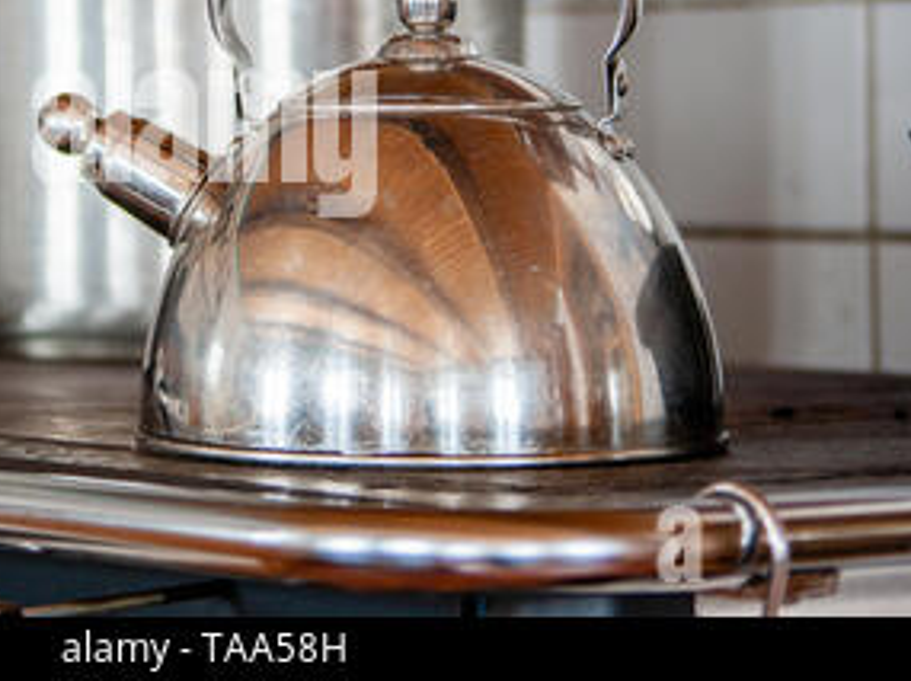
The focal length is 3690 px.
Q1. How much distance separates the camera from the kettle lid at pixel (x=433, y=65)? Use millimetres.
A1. 1310 millimetres.

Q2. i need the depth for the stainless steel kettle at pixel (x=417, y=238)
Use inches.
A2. 49.2 inches.

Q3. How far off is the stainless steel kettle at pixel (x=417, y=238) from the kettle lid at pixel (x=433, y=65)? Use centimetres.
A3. 8.5 centimetres.

